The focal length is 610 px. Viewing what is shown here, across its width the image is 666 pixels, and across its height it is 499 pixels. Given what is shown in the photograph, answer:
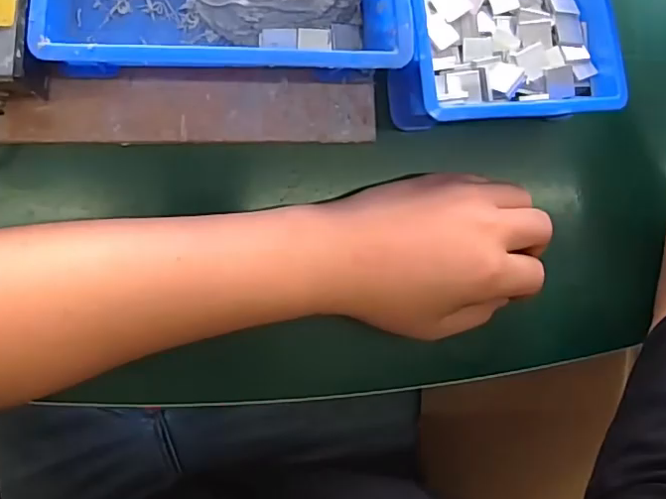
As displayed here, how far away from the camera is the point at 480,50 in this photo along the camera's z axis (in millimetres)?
360

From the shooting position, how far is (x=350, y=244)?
0.316 m

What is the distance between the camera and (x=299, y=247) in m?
0.310

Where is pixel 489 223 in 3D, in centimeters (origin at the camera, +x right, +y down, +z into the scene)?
(8.9, -1.3, 33.8)

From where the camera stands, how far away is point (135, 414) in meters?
0.536

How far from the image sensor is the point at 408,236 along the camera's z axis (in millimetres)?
324

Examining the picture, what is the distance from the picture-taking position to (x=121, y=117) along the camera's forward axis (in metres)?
0.327

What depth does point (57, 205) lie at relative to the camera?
328 mm

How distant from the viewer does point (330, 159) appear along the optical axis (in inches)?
14.42

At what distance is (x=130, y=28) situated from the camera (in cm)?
31.8
